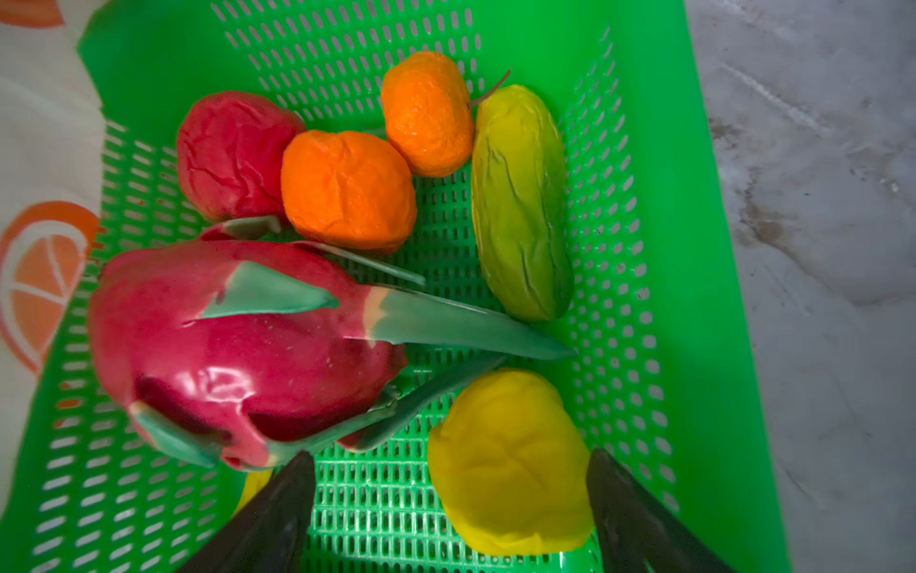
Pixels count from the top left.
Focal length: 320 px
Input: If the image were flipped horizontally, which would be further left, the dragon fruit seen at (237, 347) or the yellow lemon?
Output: the yellow lemon
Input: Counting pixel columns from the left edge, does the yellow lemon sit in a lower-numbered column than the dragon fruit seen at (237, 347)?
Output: no
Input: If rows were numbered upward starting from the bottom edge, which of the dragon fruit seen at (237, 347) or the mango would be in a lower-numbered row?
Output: the dragon fruit
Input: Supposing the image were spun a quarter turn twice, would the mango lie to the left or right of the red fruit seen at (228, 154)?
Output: left
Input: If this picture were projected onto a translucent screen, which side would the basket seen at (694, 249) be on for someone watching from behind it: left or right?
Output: left
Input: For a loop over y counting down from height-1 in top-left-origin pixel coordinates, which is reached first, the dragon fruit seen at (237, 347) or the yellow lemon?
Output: the yellow lemon
